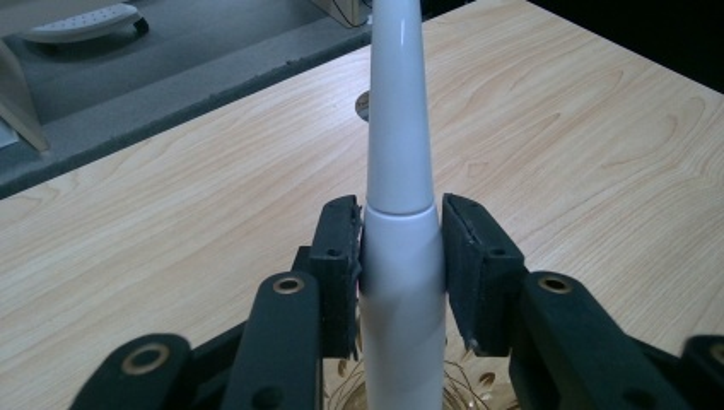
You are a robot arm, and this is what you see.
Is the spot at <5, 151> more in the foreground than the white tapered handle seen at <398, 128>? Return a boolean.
False
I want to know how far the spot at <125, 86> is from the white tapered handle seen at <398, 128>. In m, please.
Best guess: 1.558 meters.
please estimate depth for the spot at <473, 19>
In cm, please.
It's roughly 40.4 centimeters from the lens.
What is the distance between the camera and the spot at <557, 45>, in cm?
It's 37.3 centimeters away.
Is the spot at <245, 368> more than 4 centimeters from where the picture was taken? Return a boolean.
True
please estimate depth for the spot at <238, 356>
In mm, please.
Maybe 55 millimeters.
